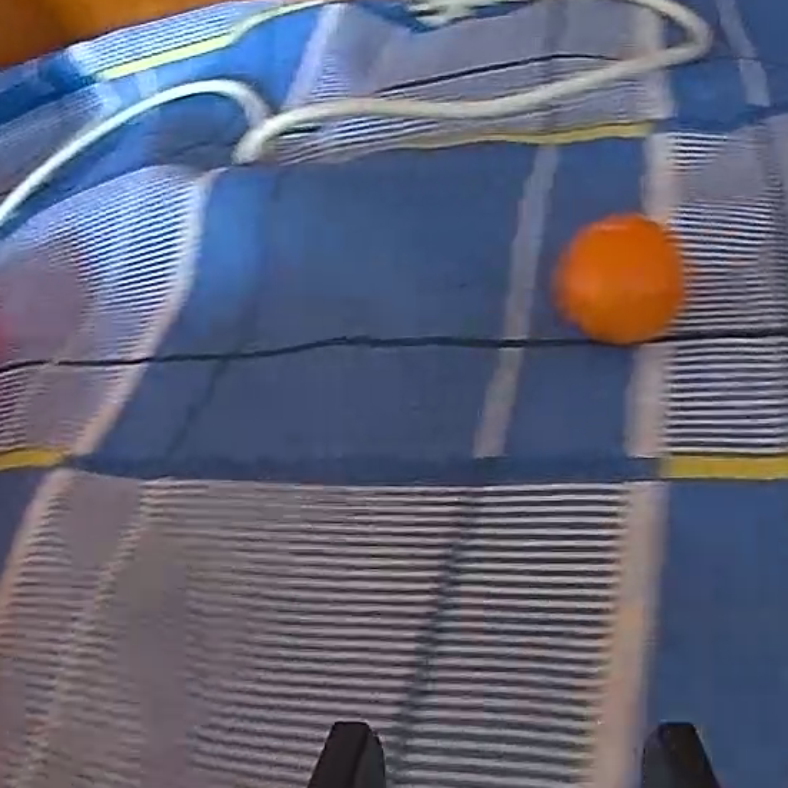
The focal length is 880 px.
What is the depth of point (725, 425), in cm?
20.5
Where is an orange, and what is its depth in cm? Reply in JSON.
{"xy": [619, 283], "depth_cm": 21.6}
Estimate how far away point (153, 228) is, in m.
0.311
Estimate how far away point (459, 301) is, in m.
0.253
